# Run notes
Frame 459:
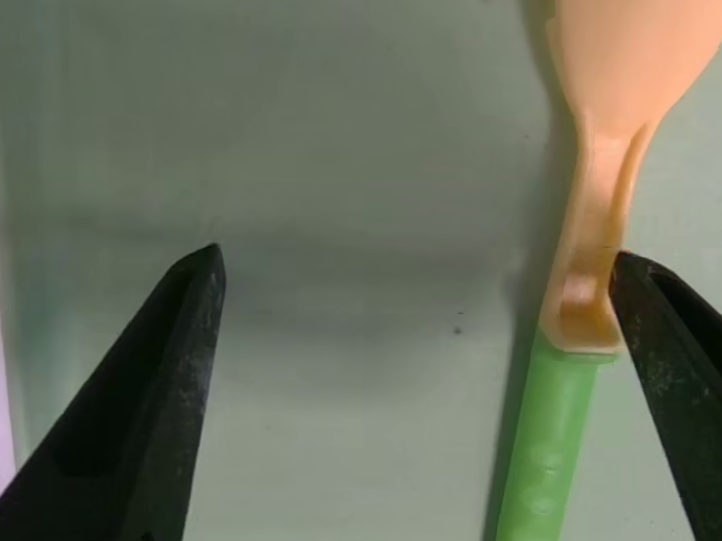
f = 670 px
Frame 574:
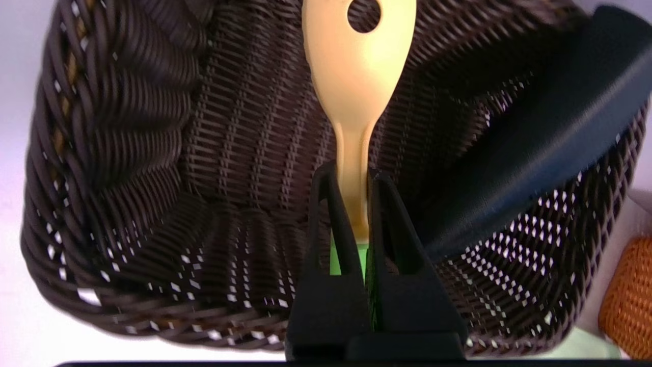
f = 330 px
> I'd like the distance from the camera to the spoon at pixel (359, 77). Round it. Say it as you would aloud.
Eleven centimetres.
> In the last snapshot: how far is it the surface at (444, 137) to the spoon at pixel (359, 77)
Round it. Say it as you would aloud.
Eighteen centimetres.
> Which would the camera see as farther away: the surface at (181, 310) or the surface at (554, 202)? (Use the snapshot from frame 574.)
The surface at (554, 202).
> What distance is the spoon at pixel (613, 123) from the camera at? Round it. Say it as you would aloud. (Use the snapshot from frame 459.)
Twelve centimetres.
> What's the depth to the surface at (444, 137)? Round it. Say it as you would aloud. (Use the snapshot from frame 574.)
Twenty-seven centimetres.
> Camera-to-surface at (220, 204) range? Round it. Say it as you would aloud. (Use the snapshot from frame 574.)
Twenty centimetres.
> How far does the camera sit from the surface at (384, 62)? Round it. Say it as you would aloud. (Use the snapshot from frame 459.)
Twelve centimetres.
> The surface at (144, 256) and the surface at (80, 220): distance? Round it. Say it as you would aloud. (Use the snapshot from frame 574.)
Three centimetres.
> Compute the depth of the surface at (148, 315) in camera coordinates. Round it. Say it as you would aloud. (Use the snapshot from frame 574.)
Ten centimetres.
